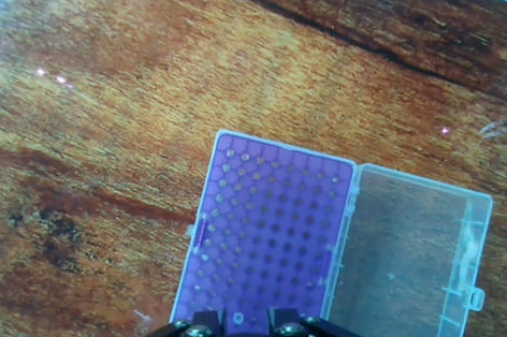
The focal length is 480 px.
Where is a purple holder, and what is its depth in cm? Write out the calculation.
Position in the image: (268, 234)
Edges: (195, 223), (333, 257)
Size in the image = √((333 - 195)² + (257 - 223)²) = 142 px
Actual size ≈ 8.0 cm
Depth = focal length × actual size / size in the image = 480 × 8.0 / 142 = 27.0 cm
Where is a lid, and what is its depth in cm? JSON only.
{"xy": [402, 283], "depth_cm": 31.5}
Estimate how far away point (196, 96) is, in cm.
32.6
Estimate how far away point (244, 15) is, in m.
0.327
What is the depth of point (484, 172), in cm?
32.1
